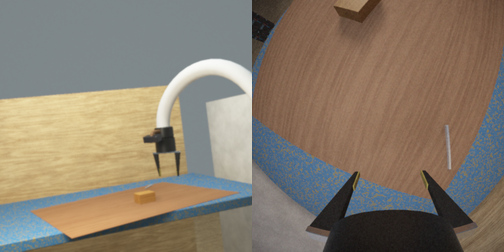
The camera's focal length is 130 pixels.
Question: Tell me how far into the scene the block located at column 355, row 9 sits, measured from the camera.
A. 12.9 centimetres
B. 7.8 centimetres
Answer: A

Question: What distance separates pixel column 372, row 31 from the camera?
A. 16.1 centimetres
B. 24.2 centimetres
Answer: A

Question: i need the depth for pixel column 449, row 150
A. 5.8 centimetres
B. 17.9 centimetres
C. 10.2 centimetres
D. 31.4 centimetres
Answer: B

Question: ok so pixel column 340, row 169 and pixel column 326, row 56, which one is further away from the camera in this shot
A. pixel column 326, row 56
B. pixel column 340, row 169
Answer: B

Question: How far does pixel column 298, row 78 lie from the point of view of this shot?
A. 18.3 centimetres
B. 27.9 centimetres
C. 42.7 centimetres
Answer: A

Question: Looking at this photo, what's the depth of pixel column 447, row 4?
A. 13.8 centimetres
B. 6.4 centimetres
C. 29.8 centimetres
Answer: A

